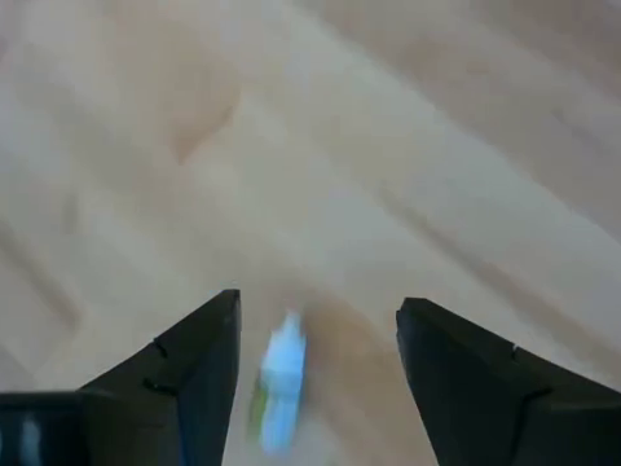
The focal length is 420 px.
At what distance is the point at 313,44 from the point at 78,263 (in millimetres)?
159

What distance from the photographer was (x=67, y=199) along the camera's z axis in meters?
0.207

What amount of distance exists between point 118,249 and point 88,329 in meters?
0.042

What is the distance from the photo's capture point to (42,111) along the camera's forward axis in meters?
0.215

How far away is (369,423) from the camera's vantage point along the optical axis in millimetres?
179

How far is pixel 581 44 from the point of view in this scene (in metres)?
0.191

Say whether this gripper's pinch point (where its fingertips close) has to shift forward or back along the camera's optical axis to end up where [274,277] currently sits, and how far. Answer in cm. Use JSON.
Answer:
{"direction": "forward", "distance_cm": 8.1}

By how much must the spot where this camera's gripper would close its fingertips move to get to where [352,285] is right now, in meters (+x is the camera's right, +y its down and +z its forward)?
(0.015, 0.003, 0.078)

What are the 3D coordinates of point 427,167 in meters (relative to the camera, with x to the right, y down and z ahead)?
(0.052, -0.029, 0.191)

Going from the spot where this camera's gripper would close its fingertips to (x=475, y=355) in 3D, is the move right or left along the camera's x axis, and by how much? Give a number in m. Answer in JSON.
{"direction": "right", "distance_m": 0.025}

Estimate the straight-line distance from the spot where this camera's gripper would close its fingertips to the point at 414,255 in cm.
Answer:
8.8

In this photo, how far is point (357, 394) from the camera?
18.1 cm

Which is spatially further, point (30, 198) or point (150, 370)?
point (30, 198)

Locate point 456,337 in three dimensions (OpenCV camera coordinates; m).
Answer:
(0.027, 0.020, 0.081)

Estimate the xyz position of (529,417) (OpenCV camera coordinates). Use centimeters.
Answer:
(3.1, 2.6, 6.0)

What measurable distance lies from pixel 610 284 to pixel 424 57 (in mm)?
125

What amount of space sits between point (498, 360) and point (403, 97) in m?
0.150

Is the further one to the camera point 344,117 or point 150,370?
point 344,117

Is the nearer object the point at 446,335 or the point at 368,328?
the point at 446,335

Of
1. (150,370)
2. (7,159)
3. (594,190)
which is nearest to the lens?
(150,370)

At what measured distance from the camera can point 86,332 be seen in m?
0.197

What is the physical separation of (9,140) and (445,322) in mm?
239

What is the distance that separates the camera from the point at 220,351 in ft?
0.261

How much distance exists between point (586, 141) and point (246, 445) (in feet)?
0.650

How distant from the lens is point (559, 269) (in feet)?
0.590

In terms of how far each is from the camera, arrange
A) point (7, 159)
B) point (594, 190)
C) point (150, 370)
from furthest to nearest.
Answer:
point (7, 159) → point (594, 190) → point (150, 370)

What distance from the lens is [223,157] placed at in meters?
0.201
